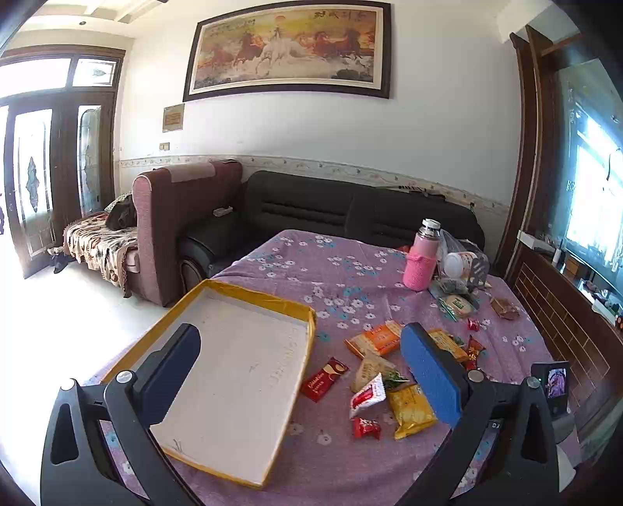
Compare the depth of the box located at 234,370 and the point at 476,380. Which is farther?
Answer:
the box located at 234,370
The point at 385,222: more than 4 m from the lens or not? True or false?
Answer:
false
